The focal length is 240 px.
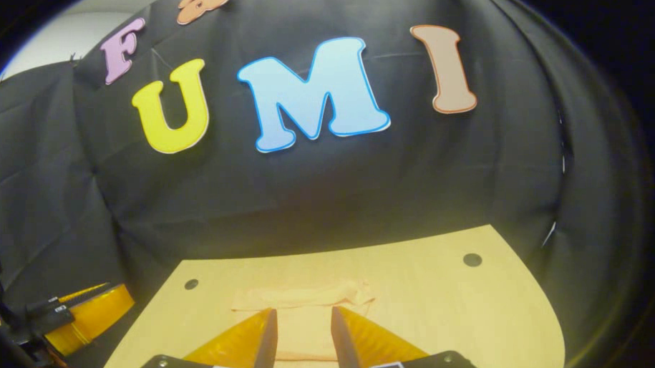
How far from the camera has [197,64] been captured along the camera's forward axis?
490 mm

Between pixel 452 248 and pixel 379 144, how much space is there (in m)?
0.381

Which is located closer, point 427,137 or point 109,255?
point 427,137

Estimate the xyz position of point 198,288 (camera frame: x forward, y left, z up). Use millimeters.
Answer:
(536, 379, -344)

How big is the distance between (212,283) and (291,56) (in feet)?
2.439

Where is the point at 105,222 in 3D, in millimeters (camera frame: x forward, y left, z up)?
(574, 869, -135)

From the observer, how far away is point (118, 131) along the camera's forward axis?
1.822 ft

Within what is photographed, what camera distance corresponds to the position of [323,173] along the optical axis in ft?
1.875

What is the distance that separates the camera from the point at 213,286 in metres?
0.541

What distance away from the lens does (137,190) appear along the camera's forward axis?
2.015ft

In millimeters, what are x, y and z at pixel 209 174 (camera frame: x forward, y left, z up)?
(597, 336, 39)

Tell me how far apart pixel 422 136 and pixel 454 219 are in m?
0.285

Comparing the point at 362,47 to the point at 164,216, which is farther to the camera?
the point at 164,216

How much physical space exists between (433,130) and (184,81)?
68.5cm

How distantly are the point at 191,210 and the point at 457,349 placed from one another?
0.820 meters

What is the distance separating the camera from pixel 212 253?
693 mm

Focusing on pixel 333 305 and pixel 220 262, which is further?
pixel 220 262

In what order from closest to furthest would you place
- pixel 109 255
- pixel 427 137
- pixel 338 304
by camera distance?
pixel 338 304, pixel 427 137, pixel 109 255

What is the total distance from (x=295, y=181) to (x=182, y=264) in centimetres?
57.1

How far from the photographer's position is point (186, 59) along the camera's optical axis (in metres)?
0.497

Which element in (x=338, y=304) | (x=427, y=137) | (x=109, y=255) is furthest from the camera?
(x=109, y=255)

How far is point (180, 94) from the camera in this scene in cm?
53.1

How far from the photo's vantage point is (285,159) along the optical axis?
0.567m
